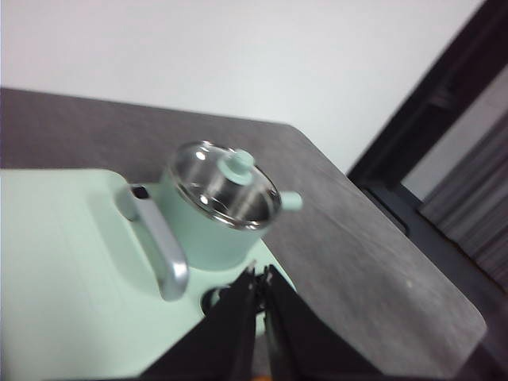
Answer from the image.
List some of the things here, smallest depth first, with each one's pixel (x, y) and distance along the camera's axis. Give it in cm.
- mint green stove: [82, 298]; 31.6 cm
- mint green pot: [210, 240]; 42.3 cm

